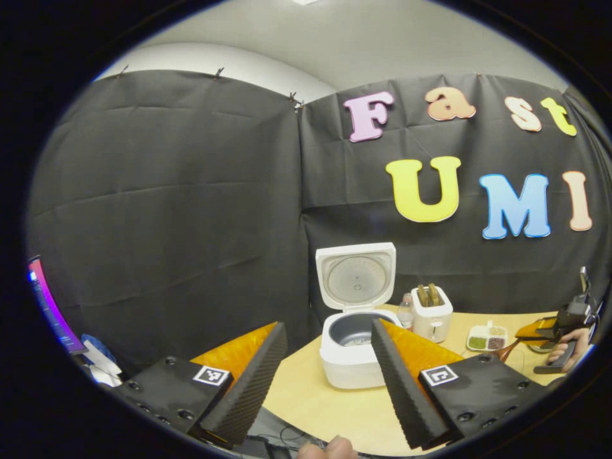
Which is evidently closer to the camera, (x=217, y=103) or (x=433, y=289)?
(x=433, y=289)

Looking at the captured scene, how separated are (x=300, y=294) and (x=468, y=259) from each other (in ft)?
3.045

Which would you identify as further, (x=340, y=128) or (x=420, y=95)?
(x=340, y=128)

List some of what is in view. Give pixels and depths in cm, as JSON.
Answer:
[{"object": "white rice cooker", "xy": [356, 347], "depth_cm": 42.2}]

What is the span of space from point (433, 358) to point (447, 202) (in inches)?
34.94

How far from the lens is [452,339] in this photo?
0.502 metres

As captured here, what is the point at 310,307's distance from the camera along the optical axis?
123.0 cm

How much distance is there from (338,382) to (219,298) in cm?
62.2

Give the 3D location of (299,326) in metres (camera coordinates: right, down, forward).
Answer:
(-0.056, 0.668, 1.109)

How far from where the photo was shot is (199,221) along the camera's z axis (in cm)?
77.7

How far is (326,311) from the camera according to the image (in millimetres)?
1162

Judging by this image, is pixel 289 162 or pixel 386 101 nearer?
pixel 386 101

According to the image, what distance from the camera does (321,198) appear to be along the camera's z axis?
3.769 feet

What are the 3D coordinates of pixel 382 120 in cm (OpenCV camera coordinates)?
(39.1, -67.4, 89.9)

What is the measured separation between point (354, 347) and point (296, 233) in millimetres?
829

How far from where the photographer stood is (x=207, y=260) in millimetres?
785

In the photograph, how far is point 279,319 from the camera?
101.3cm

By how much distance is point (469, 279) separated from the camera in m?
0.682
